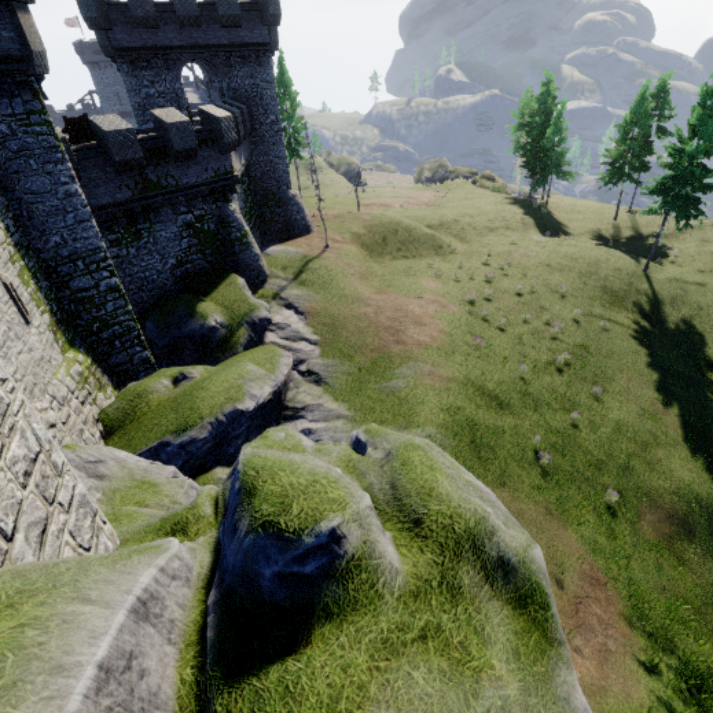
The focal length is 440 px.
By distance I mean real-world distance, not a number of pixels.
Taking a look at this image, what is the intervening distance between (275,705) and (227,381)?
1658cm

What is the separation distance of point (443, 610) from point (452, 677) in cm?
57

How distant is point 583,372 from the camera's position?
25.2 meters

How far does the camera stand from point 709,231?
44.9 metres

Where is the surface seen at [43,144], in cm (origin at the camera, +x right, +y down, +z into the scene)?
(-1091, -737, 1671)

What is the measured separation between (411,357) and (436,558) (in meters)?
18.6

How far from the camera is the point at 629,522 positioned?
1811 centimetres

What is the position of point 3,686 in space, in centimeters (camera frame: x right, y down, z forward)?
(-183, 172, 236)

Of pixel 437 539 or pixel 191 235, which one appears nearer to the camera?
pixel 437 539

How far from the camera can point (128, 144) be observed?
2227 cm

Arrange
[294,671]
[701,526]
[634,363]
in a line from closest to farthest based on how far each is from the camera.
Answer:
[294,671] < [701,526] < [634,363]

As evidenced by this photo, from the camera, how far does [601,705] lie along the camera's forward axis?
429 inches

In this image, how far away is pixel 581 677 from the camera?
449 inches

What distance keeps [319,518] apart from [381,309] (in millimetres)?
24224

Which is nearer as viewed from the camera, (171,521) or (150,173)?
(171,521)

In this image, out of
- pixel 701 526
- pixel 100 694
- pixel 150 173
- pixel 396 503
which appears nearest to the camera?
pixel 100 694

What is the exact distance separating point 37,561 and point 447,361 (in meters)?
19.4

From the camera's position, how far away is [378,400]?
2009cm

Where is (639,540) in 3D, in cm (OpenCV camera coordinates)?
(1212, 788, 1757)

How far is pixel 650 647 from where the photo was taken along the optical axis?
44.8ft

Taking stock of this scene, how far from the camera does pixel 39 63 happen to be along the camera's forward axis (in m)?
15.7

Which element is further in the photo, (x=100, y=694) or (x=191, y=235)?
(x=191, y=235)

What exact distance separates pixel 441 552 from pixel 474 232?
4220 centimetres
